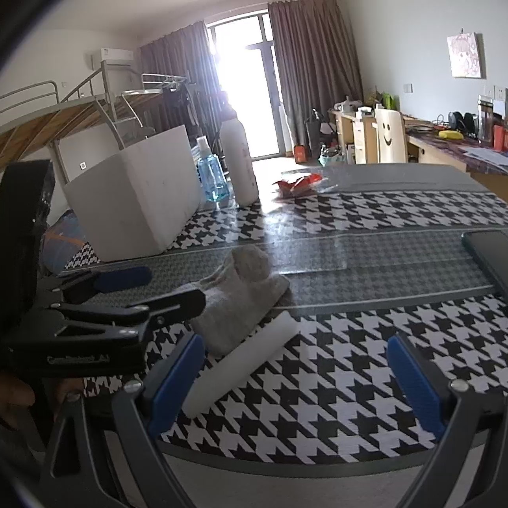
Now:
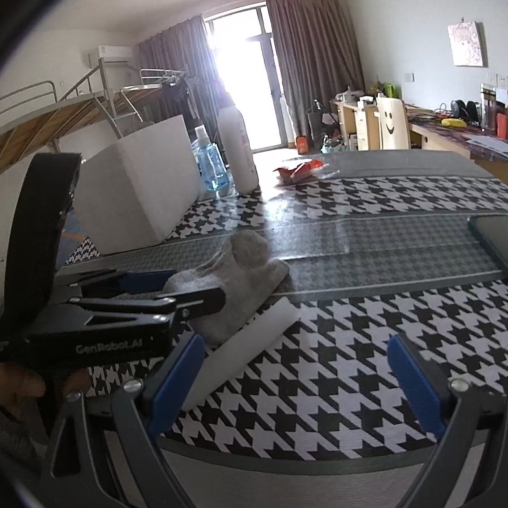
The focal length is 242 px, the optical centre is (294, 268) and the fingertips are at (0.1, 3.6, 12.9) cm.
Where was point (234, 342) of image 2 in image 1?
[237, 354]
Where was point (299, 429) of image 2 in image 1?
[300, 435]
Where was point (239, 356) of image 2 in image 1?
[242, 367]
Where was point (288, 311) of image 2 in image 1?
[289, 324]
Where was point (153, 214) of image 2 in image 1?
[155, 224]
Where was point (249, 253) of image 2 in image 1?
[251, 267]
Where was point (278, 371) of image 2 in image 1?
[279, 381]
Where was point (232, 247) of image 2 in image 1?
[235, 261]
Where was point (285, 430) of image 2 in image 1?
[287, 436]
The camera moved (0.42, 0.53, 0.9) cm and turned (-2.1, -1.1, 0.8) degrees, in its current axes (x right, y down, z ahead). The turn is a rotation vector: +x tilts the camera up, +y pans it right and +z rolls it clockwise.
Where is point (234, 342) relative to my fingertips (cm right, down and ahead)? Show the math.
In image 1: (237, 354)
Lens distortion: small
With the camera's turn undone = (237, 354) rotated by (2.1, 1.1, -0.8) degrees = (244, 345)
Shift in x = 244 − 234 = 10 px
Pixels from centre = 244 − 294 = -50 px
Depth = (focal length × move right − pixels from centre × move ahead) ÷ shift = (242 × 0.42 − (-50) × 0.9) ÷ 10 = (101.64 − (-45)) ÷ 10 = 146.64 ÷ 10 = 14.7 cm
Right of the camera ≈ -3.9 cm
Down from the camera ≈ 4.8 cm
From the fingertips = (right, down, depth) − fingertips = (-3.9, 4.8, 14.7) − (0.1, 3.6, 12.9) = (-4.0, 1.2, 1.8) cm
Between the fingers? maybe
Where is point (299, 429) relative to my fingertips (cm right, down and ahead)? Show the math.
In image 1: (300, 435)
Lens distortion: too large to triangulate
Depth by eye ≈ 11.2 cm
Right of the camera ≈ 0.3 cm
Down from the camera ≈ 8.9 cm
From the fingertips = (right, down, depth) − fingertips = (0.3, 8.9, 11.2) − (0.1, 3.6, 12.9) = (0.2, 5.3, -1.7) cm
Between the fingers? no
